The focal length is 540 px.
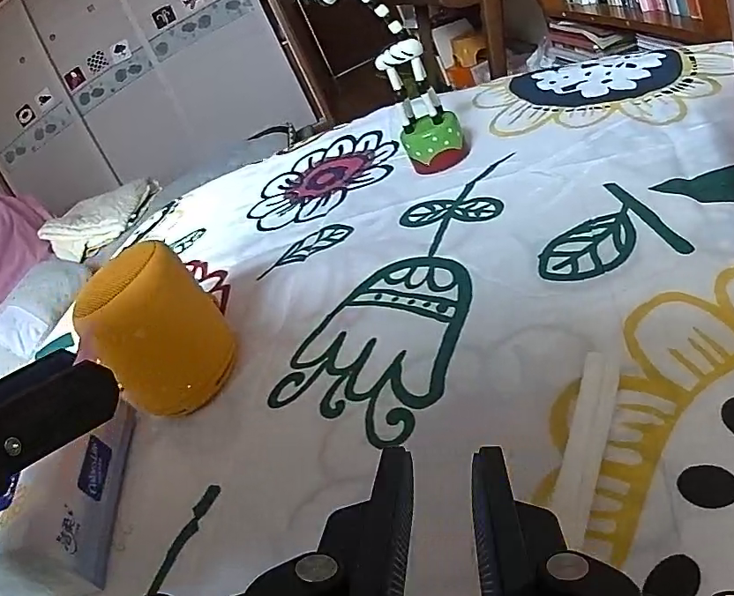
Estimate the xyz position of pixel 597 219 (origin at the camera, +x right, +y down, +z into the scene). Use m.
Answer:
(0.118, -0.042, 0.262)

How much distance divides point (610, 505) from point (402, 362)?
118mm

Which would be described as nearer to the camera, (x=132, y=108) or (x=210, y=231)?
(x=210, y=231)

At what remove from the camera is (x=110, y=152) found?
11.217ft

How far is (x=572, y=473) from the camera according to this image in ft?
0.54

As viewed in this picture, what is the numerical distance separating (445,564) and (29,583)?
214mm

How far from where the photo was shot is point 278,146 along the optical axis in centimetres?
208.9

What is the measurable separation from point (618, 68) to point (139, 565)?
1.628 feet

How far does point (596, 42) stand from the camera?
1210mm

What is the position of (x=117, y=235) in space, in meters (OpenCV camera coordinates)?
(-1.076, -0.270, 2.155)

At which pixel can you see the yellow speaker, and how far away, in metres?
(156, 336), 0.261 metres

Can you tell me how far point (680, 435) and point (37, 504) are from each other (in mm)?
273

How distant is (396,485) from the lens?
10.2 centimetres

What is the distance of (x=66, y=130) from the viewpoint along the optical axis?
327.3cm

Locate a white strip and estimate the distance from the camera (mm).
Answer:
(588, 415), 180 mm

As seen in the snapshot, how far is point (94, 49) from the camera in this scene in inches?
119.86

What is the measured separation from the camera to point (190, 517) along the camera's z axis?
0.23 m

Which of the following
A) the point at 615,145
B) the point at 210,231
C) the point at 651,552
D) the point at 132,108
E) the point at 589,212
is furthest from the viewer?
the point at 132,108

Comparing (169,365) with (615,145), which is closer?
(169,365)
